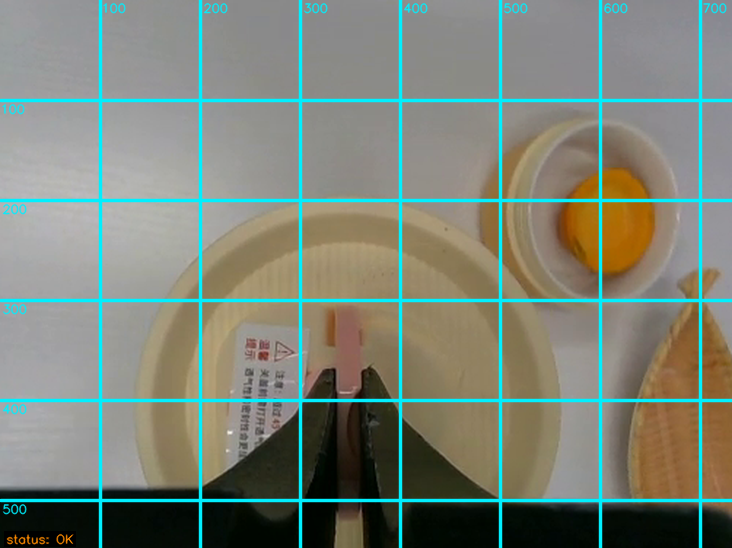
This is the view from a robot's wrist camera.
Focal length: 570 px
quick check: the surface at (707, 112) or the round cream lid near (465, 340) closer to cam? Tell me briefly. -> Closer: the round cream lid near (465, 340)
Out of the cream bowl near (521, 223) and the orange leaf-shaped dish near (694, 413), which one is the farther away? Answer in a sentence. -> It would be the orange leaf-shaped dish.
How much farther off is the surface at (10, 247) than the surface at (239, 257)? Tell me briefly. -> Just about 5.3 inches.
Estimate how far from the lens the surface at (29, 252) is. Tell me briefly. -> Approximately 11.6 inches.
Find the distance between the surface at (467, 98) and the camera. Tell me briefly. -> 14.3 inches, roughly.
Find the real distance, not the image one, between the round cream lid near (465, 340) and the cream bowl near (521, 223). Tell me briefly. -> Roughly 7.0 inches in a straight line.
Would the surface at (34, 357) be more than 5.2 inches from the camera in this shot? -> Yes.
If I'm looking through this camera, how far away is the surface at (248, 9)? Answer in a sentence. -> Its depth is about 12.8 inches.
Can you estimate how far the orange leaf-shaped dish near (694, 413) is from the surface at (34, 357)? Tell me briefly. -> Roughly 17.0 inches.
